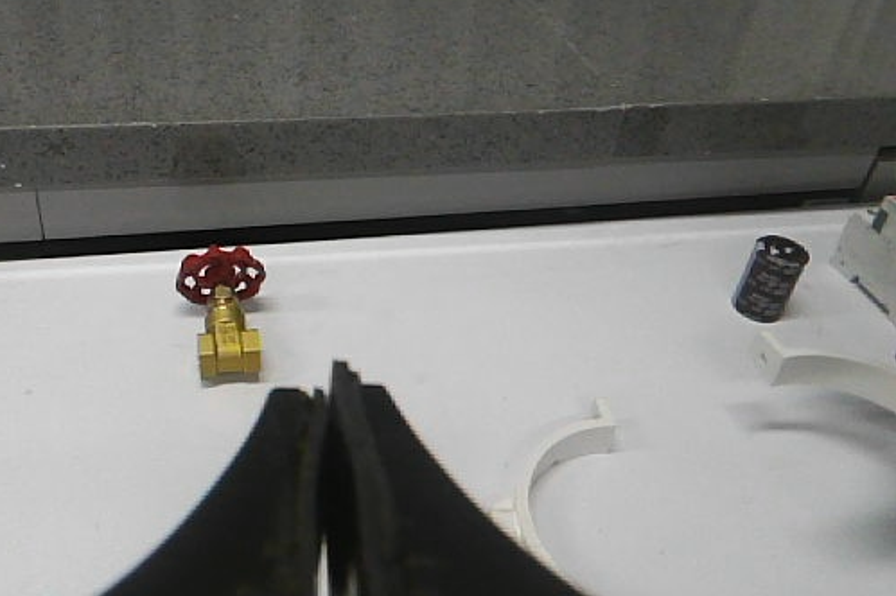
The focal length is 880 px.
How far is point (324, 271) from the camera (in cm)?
56.0
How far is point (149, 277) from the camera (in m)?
0.549
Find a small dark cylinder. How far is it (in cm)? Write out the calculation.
Pixel: (776, 262)
Edges: (749, 318), (788, 239)
Apparent span = sqrt((788 - 749)^2 + (318 - 239)^2) = 88 px
True span: about 5.2 cm
Depth = focal length * true span / apparent span = 880 * 5.2 / 88 = 52.0 cm
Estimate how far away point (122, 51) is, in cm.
58.5
